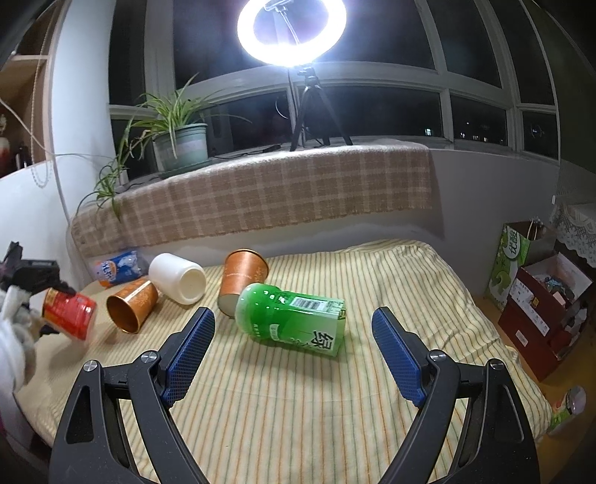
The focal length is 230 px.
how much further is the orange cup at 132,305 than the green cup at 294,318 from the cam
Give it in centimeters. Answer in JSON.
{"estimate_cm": 5.1}

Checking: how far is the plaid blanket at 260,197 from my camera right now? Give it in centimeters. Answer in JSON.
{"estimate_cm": 41.5}

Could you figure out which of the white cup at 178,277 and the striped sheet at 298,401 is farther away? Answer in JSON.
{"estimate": "white cup"}

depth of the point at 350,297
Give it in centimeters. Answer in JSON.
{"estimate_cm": 31.0}

